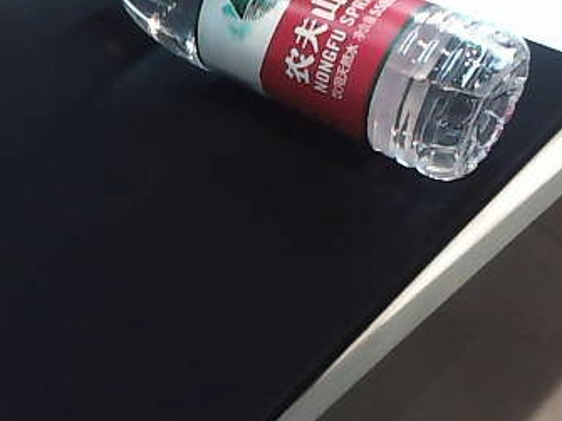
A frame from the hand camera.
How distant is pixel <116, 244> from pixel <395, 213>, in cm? 10.9 centimeters.
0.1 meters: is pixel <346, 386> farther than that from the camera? Yes.
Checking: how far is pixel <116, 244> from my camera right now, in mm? 276 millimeters.
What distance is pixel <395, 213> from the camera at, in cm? 30.3 centimeters.
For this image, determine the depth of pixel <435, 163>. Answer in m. 0.301 meters.
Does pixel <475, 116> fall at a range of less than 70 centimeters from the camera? Yes.
